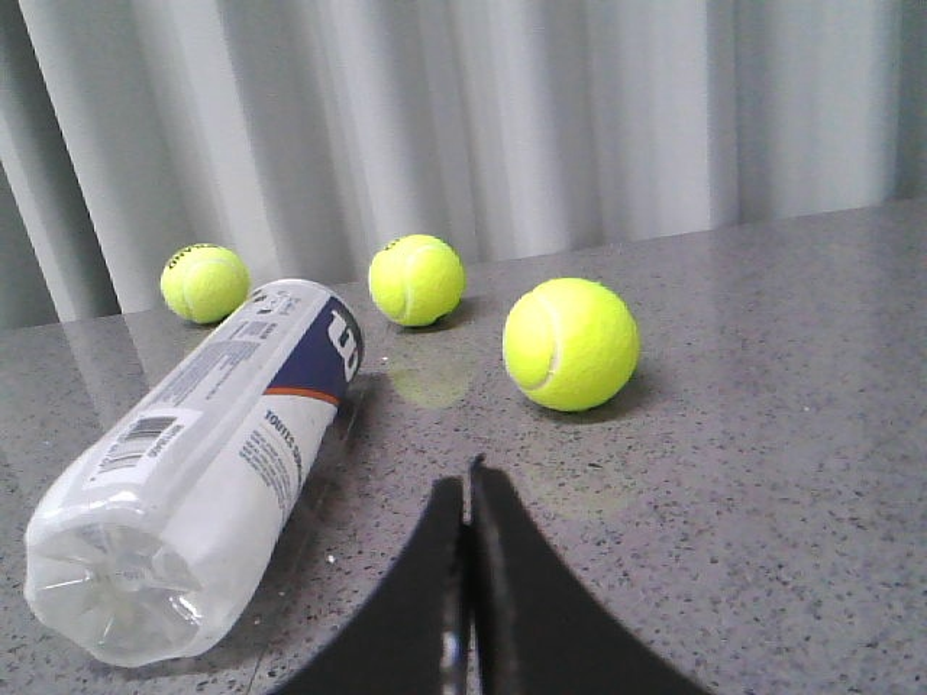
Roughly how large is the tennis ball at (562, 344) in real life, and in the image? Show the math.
True size: about 6.6 cm
Opposite edges: (503, 344), (639, 344)
Size in the image = 639 - 503 = 136 px
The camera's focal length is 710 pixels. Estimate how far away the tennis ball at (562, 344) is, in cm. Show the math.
Distance from the camera = focal length * true size / size in the image = 710 * 6.6 / 136 = 34.5 cm
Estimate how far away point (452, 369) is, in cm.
43.4
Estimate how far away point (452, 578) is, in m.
0.083
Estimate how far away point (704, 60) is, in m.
0.597
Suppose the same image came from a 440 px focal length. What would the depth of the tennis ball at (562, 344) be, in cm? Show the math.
Distance from the camera = focal length * true size / size in the image = 440 * 6.6 / 136 = 21.4 cm
